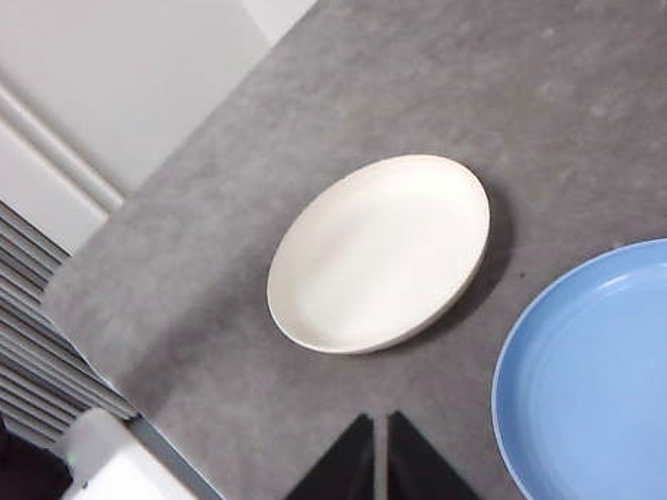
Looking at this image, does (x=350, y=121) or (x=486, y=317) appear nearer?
(x=486, y=317)

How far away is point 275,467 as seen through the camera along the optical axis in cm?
46.9

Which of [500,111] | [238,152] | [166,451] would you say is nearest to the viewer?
[166,451]

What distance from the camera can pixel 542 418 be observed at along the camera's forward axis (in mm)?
380

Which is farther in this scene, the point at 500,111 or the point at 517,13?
the point at 517,13

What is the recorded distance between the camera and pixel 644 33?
1.799 feet

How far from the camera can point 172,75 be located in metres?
1.430

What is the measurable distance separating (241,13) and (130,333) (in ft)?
3.330

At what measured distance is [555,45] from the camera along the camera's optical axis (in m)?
0.598

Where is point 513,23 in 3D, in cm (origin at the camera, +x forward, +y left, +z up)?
(65.2, -18.0, 22.6)

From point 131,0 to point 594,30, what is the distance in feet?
3.338

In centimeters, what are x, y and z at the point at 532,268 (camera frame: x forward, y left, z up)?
(45.9, -14.3, -1.3)

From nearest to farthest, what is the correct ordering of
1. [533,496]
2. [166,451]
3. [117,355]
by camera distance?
[533,496]
[166,451]
[117,355]

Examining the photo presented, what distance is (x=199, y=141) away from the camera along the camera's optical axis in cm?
83.2

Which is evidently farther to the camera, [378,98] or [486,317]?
[378,98]

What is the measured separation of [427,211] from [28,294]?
1.156 metres

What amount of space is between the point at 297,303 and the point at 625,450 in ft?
0.931

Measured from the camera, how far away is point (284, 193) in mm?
673

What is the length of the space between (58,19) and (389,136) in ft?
2.934

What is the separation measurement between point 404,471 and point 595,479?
0.983 feet

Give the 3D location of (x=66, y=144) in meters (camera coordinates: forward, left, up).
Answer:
(1.352, 0.529, 0.208)

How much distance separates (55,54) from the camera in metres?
1.282

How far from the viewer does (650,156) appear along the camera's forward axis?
466 mm
